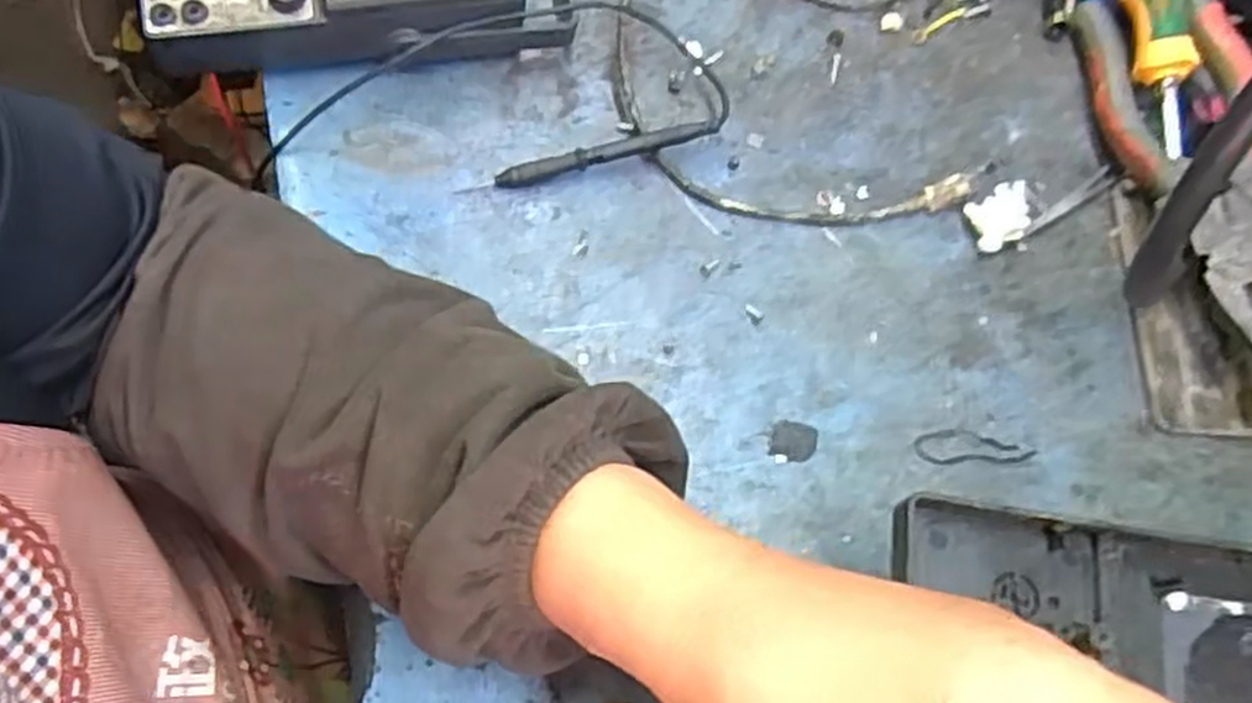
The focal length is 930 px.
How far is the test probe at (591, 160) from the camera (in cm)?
41.4
